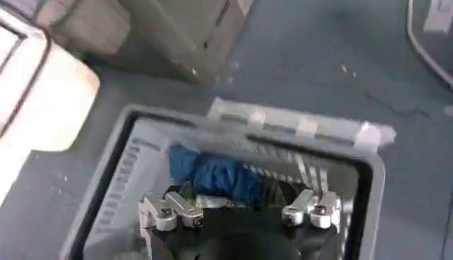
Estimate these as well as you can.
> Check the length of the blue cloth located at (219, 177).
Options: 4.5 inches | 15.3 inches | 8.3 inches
8.3 inches
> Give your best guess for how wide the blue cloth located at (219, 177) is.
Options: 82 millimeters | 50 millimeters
82 millimeters
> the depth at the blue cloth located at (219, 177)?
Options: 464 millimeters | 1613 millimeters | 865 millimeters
464 millimeters
